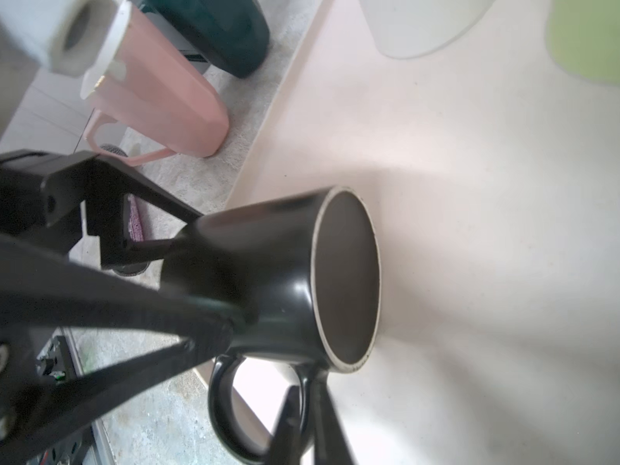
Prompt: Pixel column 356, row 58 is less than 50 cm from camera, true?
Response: yes

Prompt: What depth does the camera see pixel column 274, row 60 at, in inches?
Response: 11.5 in

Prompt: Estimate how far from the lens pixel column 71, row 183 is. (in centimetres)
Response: 12.5 cm

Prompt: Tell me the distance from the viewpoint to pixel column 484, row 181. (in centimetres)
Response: 14.0 cm

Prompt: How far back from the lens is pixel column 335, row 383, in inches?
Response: 5.8 in

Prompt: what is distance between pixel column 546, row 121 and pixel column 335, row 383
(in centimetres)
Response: 16.8 cm

